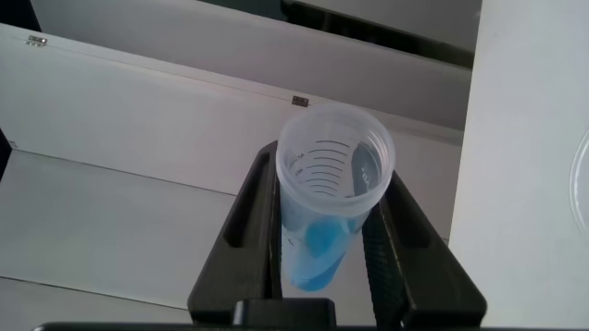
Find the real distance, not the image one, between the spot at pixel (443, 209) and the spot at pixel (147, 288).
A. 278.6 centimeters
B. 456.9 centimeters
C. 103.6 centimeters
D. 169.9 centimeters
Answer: C
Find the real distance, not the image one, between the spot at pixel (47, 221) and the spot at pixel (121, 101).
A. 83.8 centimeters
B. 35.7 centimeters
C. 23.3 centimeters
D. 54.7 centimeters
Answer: D
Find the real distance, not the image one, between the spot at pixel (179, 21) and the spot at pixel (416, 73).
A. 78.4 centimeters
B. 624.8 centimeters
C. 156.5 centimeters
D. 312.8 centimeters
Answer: A
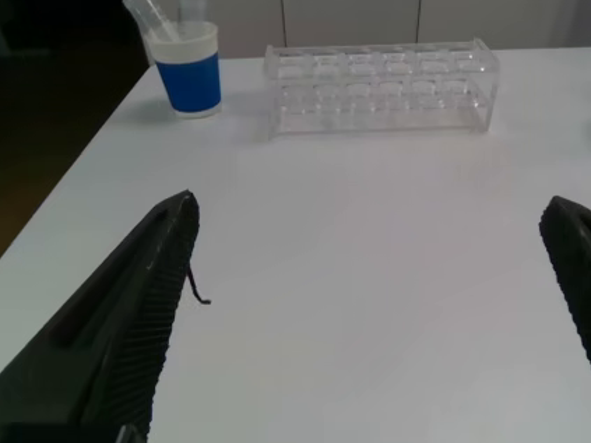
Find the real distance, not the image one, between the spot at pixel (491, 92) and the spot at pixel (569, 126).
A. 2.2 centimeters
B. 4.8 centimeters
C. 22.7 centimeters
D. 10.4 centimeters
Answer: D
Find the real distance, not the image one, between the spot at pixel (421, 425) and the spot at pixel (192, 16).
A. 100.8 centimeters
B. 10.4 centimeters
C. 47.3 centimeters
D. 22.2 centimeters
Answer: C
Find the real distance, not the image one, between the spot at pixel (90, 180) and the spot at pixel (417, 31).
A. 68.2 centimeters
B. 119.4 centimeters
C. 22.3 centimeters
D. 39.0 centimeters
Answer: B
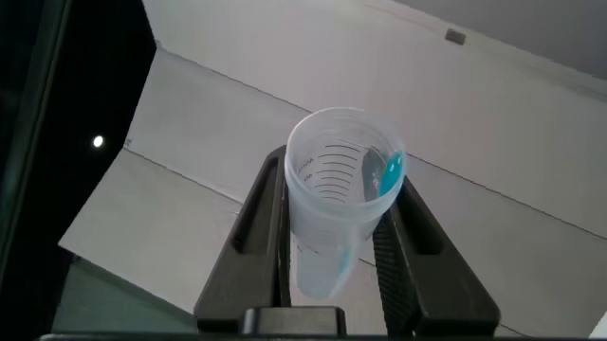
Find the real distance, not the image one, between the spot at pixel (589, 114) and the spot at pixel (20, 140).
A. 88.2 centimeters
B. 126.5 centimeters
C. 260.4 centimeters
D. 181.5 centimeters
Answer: C
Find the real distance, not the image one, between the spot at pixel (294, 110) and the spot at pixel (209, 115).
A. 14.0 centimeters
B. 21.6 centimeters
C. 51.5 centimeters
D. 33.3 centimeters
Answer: D
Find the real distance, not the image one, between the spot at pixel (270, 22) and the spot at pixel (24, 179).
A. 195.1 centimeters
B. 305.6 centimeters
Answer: A
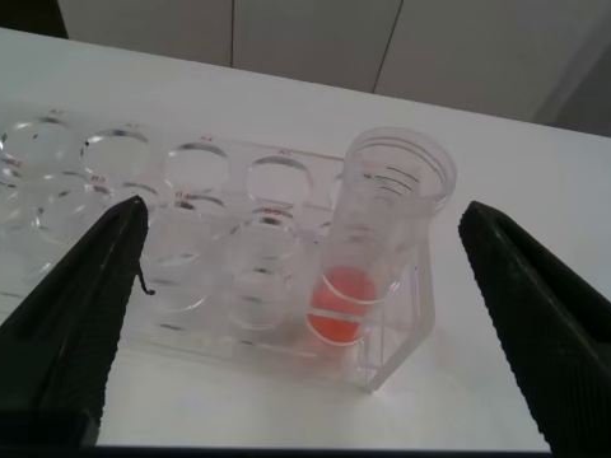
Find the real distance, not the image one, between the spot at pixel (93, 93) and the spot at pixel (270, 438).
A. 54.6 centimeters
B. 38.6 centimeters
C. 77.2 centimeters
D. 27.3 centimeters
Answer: D
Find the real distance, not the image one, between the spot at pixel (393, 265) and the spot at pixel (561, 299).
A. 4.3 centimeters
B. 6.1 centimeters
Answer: B
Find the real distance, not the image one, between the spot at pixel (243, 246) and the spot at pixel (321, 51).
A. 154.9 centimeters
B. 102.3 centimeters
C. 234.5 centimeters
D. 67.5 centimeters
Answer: B
